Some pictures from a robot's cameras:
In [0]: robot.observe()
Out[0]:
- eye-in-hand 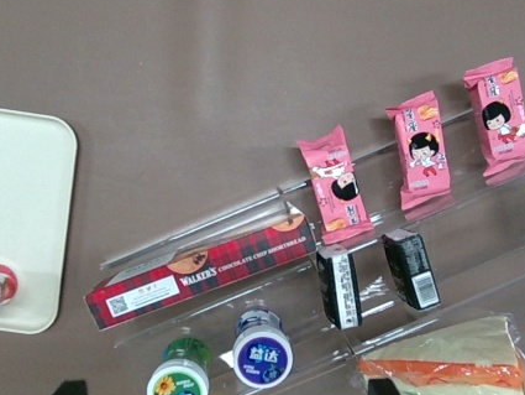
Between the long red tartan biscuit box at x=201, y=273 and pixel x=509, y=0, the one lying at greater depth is pixel x=509, y=0.
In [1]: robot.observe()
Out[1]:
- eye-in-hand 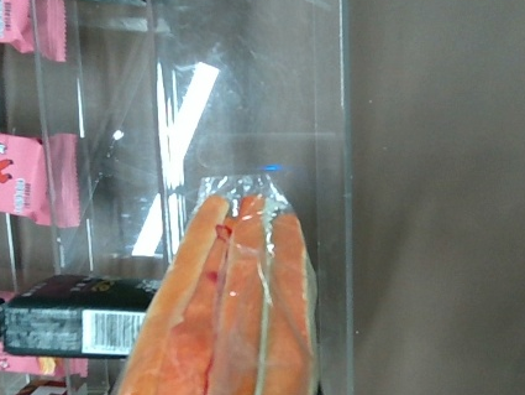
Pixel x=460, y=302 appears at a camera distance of 34.1 cm.
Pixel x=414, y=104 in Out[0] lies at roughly 53.1 cm from the camera.
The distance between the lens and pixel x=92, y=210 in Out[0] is 58.2 cm.
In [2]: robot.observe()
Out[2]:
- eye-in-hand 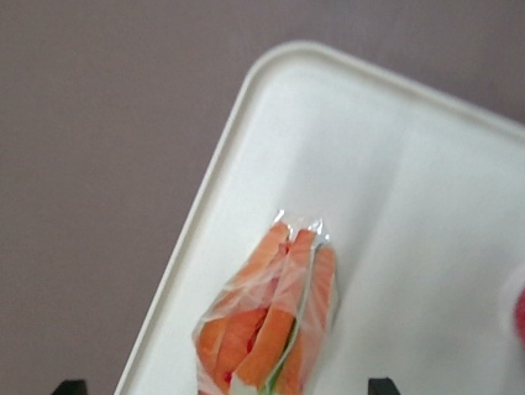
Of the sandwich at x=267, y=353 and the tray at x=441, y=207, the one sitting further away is the tray.
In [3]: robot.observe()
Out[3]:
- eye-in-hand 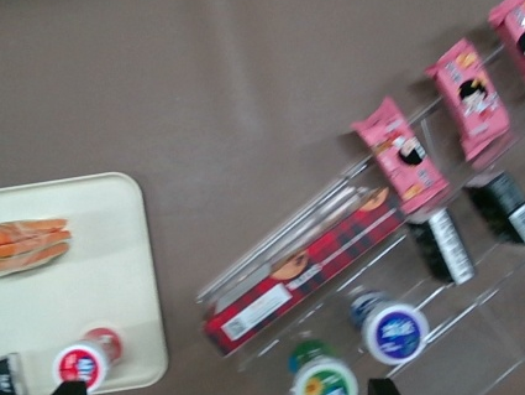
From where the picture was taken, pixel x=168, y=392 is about 58.5 cm away.
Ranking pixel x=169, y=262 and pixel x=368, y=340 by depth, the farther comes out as pixel x=169, y=262.
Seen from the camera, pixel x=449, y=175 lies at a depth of 60.3 cm.
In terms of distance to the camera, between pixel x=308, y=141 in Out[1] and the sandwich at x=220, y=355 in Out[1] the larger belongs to pixel x=308, y=141 in Out[1].
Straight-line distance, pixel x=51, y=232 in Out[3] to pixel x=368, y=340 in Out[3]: 38.2 cm.
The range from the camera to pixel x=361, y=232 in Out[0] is 53.4 cm.
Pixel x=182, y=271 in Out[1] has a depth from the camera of 14.0 cm.
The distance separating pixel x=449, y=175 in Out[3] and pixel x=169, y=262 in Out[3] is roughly 36.8 cm.
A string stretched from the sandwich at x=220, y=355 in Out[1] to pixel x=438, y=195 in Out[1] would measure 26.1 cm.
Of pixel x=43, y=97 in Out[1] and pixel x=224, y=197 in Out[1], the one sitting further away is pixel x=43, y=97 in Out[1].
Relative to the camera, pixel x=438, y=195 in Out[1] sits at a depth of 33.5 cm.
